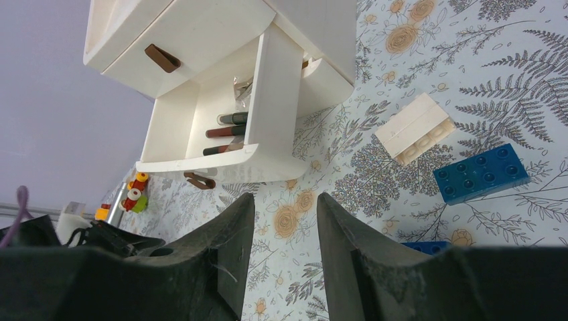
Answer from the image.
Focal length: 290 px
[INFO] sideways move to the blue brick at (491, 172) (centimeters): right 17.0
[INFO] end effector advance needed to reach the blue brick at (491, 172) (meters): 0.065
